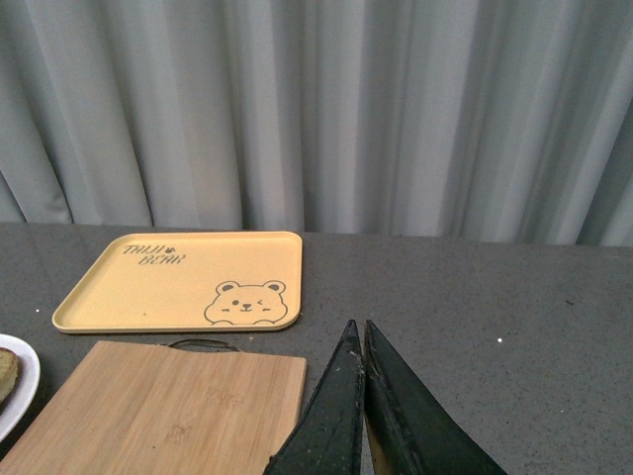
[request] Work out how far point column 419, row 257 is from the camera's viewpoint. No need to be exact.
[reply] 63cm
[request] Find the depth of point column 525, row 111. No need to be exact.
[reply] 58cm
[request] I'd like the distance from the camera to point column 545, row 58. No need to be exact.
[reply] 54cm
